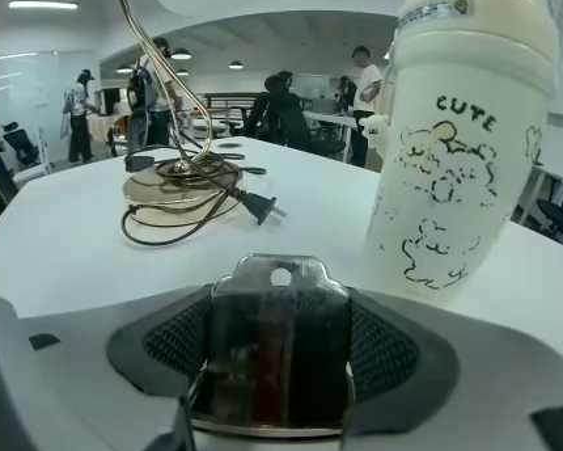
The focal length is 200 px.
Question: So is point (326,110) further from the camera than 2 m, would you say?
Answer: yes

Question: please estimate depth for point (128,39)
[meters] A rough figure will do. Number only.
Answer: 2.14

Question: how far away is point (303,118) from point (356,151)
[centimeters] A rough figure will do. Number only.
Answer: 90

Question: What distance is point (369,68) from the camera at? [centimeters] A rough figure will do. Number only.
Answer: 175

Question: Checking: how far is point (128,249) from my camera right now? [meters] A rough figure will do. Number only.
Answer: 0.17

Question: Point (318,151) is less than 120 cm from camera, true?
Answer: no

